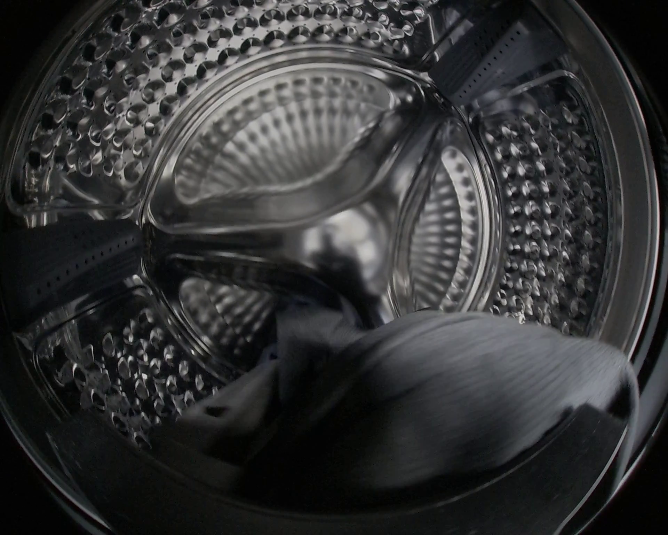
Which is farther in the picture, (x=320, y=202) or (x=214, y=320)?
(x=214, y=320)

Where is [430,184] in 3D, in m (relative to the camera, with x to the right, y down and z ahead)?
(0.115, -0.097, 0.185)

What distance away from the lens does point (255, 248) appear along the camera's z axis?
0.568 ft

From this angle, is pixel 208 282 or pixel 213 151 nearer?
pixel 213 151

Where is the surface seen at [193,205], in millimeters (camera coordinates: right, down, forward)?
(-157, -70, 169)

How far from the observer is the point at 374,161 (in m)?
0.171

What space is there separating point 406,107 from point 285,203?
19.4cm

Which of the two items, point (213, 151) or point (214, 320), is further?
point (214, 320)

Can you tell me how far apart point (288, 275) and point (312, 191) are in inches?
3.36

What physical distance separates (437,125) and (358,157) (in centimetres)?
12.2

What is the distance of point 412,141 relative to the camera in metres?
0.172

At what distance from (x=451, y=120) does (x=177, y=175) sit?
13.86 inches

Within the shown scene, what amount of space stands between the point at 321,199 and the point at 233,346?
0.220 m

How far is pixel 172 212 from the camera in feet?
0.541

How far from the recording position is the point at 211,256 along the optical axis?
0.577 ft

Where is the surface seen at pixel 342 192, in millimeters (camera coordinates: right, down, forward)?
(10, -73, 169)

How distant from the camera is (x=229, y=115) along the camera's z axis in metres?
0.143

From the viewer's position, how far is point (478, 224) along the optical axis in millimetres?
229

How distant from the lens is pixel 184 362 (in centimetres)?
17.4

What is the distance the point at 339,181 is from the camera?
0.552 feet

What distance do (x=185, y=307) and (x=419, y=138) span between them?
35.8 cm
